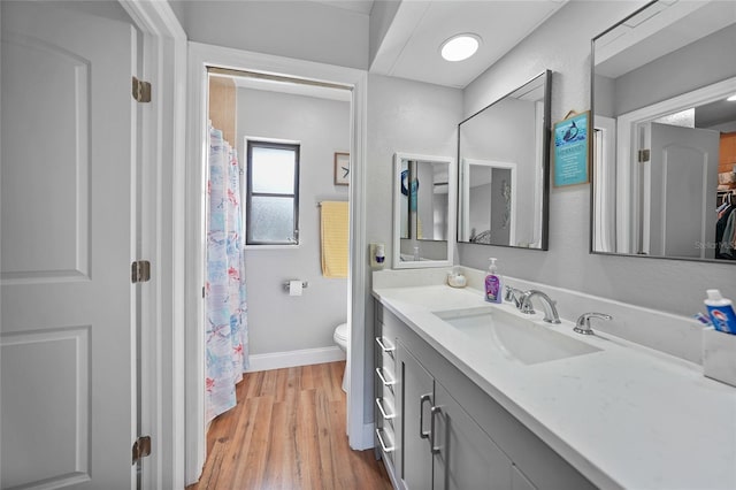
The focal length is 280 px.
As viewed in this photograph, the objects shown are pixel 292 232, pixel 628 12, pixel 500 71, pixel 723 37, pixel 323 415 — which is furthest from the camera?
pixel 292 232

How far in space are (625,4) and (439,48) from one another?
689 mm

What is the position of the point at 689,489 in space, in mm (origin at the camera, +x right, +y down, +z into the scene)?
(427, 324, 374)

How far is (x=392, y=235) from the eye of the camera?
1634 millimetres

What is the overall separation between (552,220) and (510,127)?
1.69ft

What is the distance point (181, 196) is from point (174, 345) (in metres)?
0.67

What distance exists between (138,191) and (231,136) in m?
1.18

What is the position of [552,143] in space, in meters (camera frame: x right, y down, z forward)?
(0.77, -0.42, 1.17)

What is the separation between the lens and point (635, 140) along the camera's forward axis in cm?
88

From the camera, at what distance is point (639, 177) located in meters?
0.87

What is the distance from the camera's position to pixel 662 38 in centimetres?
83

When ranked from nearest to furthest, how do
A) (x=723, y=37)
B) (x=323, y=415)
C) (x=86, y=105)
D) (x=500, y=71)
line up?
(x=723, y=37) → (x=86, y=105) → (x=500, y=71) → (x=323, y=415)

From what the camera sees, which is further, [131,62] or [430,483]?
[131,62]

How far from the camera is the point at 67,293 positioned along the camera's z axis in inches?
41.9

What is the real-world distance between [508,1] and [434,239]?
3.68 feet

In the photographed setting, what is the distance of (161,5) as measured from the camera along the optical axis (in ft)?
3.48

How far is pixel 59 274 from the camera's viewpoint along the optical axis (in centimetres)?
106

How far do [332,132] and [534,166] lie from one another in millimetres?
1828

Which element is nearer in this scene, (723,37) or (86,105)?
(723,37)

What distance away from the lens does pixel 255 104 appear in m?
2.39

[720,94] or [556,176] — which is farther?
[556,176]

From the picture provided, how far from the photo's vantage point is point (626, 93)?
2.99 feet

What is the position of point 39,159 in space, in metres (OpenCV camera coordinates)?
(-1.20, -0.31, 1.03)
